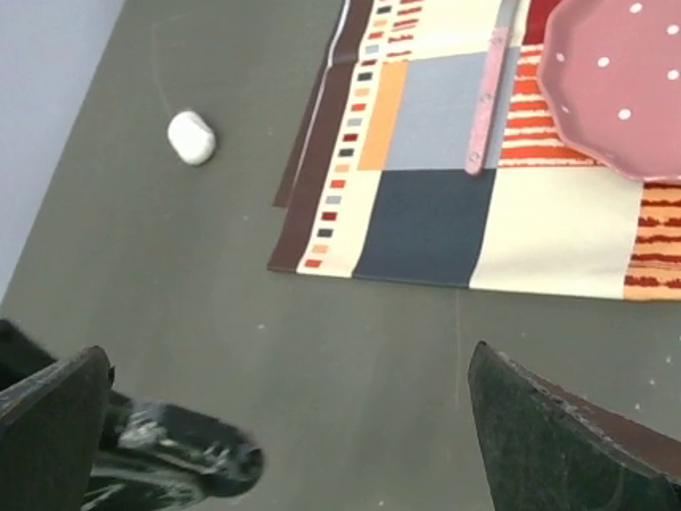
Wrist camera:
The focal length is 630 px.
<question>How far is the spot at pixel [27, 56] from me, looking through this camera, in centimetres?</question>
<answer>Maybe 76.7 cm.</answer>
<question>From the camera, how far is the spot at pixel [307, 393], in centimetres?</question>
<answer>Estimated at 44.9 cm.</answer>
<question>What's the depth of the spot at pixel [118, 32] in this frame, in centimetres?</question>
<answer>I'd estimate 80.1 cm.</answer>
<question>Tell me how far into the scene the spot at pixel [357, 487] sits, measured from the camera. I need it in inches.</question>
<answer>About 15.8 in.</answer>
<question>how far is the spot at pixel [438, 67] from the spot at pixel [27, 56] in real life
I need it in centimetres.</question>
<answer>roughly 55.3 cm</answer>
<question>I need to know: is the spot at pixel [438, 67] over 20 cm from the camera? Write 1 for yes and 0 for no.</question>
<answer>1</answer>
